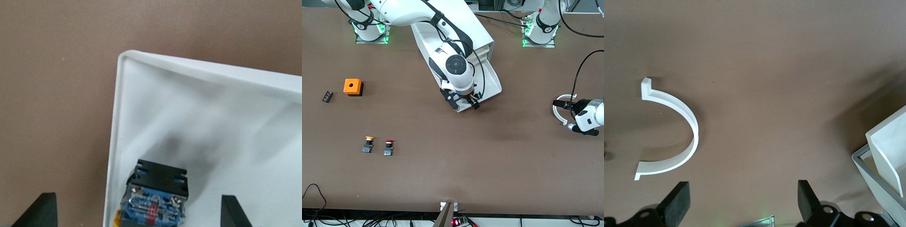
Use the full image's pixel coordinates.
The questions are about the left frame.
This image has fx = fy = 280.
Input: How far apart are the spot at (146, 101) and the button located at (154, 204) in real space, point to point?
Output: 6.4 cm
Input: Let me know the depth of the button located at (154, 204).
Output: 16.5 cm
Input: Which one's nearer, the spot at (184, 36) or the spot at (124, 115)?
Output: The spot at (124, 115)
